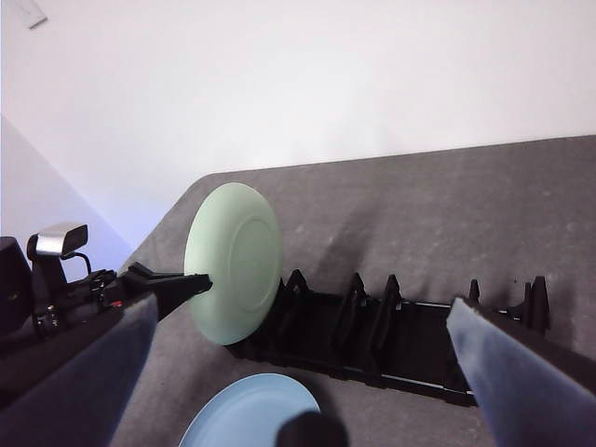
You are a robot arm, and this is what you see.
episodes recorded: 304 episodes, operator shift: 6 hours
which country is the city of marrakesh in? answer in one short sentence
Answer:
marrakesh is in morocco.
I want to know how far the blue plate at (252, 413) is from the point at (24, 398). [millimeters] A rough figure will do. Don't use digits.
Answer:
Five hundred nineteen millimetres.
Which one is farther, camera-wise: the blue plate at (252, 413) or the rack at (372, 336)?
Answer:
The blue plate.
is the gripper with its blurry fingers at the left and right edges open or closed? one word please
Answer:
open
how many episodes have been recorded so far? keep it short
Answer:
304 episodes
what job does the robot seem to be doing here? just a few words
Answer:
putting plates in a rack
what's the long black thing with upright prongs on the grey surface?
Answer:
a dish rack
